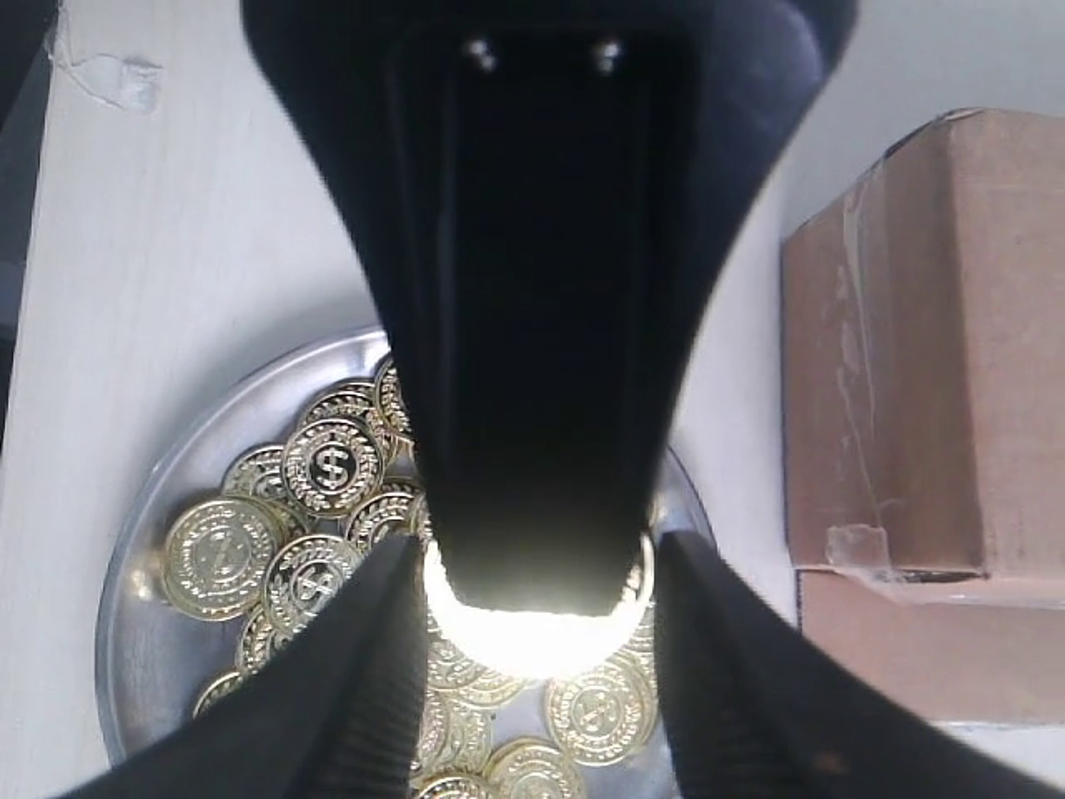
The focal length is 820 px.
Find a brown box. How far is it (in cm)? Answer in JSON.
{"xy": [932, 332], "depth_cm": 24.0}
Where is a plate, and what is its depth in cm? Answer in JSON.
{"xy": [143, 568], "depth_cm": 26.1}
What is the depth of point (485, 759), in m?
0.276
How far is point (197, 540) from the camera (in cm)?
26.4
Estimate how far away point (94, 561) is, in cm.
26.8
